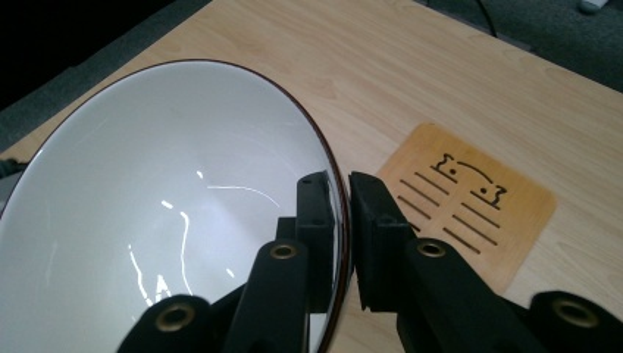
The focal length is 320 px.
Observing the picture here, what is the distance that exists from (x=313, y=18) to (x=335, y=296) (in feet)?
1.356

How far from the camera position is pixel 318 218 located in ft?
0.258

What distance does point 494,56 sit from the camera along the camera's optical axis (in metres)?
0.362

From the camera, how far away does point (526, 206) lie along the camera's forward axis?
0.923ft

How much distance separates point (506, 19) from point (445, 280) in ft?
5.272

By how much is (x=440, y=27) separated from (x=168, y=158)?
0.366 meters

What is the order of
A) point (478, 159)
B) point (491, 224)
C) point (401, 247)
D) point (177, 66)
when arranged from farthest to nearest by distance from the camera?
point (478, 159) → point (491, 224) → point (177, 66) → point (401, 247)

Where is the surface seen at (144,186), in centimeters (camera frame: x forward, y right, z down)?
(17.0, -8.9, 0.5)

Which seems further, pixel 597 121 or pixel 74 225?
pixel 597 121

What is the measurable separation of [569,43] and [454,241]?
55.26 inches

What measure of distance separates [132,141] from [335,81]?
10.03 inches

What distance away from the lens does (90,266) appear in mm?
161

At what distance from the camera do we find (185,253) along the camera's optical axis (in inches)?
6.82

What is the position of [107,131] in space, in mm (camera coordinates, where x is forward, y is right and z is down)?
(155, -99, -22)

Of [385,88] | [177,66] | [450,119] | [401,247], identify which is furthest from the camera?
[385,88]

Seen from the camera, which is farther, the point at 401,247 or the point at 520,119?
the point at 520,119

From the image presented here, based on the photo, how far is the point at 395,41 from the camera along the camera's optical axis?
38.6 cm

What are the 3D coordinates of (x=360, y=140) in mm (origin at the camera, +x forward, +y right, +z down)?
(329, 52, -38)

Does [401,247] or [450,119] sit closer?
[401,247]

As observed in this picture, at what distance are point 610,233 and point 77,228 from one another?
0.387 meters

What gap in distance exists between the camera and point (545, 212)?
278mm

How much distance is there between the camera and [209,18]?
17.17 inches

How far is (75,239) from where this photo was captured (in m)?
0.158
